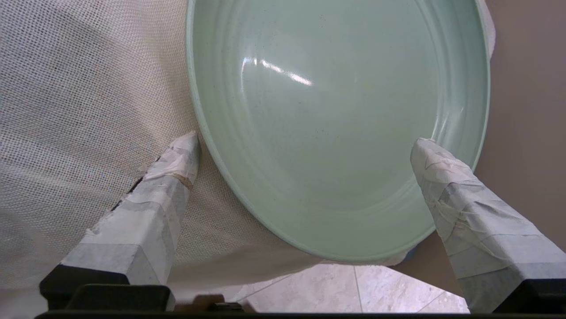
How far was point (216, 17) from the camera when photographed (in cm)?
12.1

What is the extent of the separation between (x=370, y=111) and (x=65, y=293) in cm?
16.1

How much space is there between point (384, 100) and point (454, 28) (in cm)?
7.6

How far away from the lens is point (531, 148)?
194 mm

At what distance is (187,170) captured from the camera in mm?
103

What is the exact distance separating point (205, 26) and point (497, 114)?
219mm

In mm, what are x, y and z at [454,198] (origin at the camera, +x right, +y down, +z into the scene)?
(55, 12, 93)

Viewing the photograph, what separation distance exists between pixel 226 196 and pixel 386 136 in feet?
0.353

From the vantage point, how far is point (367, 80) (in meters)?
0.171

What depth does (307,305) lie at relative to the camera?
724mm

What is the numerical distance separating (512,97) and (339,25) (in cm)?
15.0

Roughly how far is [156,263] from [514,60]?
0.269 m

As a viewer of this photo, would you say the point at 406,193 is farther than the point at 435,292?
No

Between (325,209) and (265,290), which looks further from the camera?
(265,290)

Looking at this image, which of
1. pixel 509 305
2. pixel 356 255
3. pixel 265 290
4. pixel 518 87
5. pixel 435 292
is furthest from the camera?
pixel 435 292

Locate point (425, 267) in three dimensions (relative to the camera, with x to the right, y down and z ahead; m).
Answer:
(0.117, 0.087, 0.236)

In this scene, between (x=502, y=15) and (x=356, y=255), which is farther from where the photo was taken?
(x=502, y=15)

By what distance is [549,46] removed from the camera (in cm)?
20.0

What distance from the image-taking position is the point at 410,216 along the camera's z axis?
17.6cm

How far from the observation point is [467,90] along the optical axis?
7.90 inches

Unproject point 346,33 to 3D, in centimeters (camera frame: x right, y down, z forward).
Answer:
(3.5, -7.2, 16.1)

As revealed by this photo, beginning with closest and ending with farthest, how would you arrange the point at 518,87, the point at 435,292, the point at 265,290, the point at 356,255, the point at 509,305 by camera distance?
the point at 509,305 < the point at 356,255 < the point at 518,87 < the point at 265,290 < the point at 435,292

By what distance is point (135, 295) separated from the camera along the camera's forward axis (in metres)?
0.061
